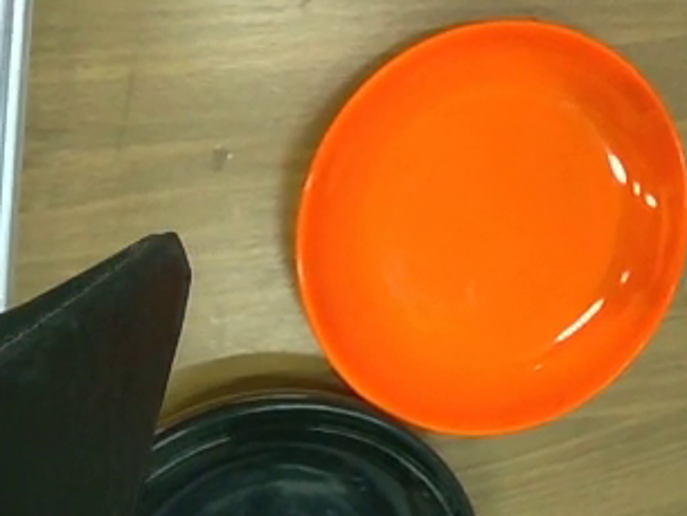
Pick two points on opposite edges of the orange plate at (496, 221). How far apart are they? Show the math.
True span ≈ 14.9 cm
Edges: (494, 23), (494, 431)
Span in the image = 431 - 23 = 408 px
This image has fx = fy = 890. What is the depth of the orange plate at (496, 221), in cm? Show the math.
Distance = focal length · true span / span in the image = 890 · 14.9 / 408 = 32.5 cm
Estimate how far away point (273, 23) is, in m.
0.293
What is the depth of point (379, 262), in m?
0.312
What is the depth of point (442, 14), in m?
0.313
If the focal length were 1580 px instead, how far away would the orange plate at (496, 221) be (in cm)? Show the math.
Distance = focal length · true span / span in the image = 1580 · 14.9 / 408 = 57.7 cm
